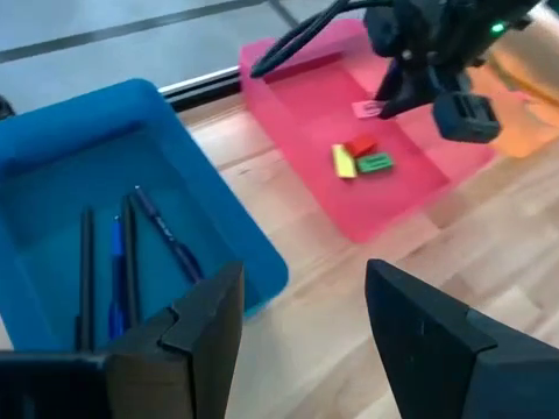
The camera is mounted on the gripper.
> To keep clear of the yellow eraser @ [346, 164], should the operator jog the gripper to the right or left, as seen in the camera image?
Left
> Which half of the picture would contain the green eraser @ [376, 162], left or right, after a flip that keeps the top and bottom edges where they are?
Left
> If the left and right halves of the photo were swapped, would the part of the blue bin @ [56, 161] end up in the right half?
Yes
